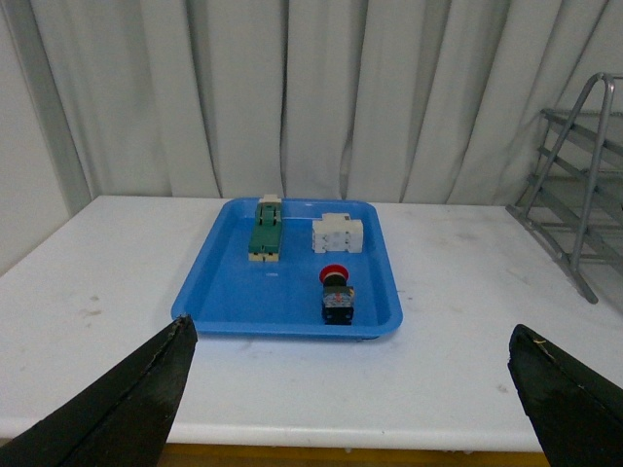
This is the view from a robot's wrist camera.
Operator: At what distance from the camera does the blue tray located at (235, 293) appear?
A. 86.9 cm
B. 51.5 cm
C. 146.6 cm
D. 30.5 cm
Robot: B
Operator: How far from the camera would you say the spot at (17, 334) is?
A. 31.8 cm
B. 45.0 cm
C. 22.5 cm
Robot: B
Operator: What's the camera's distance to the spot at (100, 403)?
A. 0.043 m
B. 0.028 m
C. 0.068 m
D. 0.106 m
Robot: C
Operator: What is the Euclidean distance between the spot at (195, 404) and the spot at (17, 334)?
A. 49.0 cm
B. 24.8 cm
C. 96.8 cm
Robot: B
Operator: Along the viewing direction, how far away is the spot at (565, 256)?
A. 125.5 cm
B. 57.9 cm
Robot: B
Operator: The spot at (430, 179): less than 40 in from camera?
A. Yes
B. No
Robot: A
